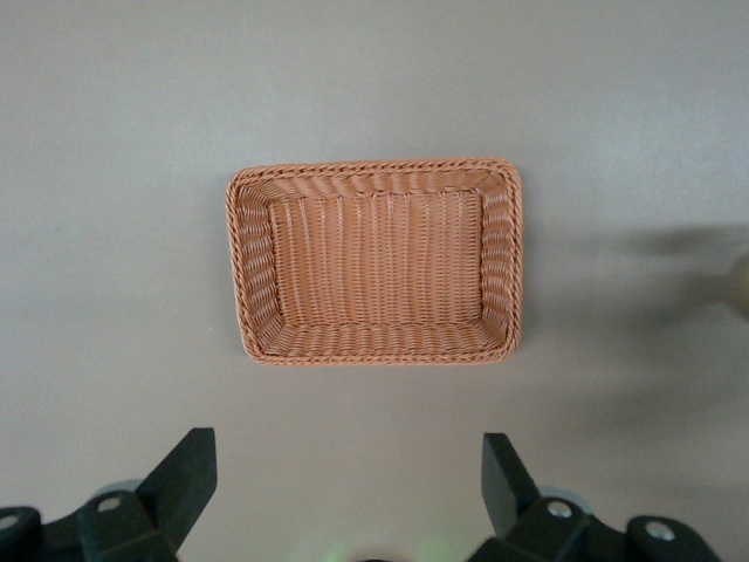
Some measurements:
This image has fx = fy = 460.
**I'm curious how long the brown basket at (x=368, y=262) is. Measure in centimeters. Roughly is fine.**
34cm.

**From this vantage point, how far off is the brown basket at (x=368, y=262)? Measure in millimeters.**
598mm.

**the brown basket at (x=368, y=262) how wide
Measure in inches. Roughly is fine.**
10in.

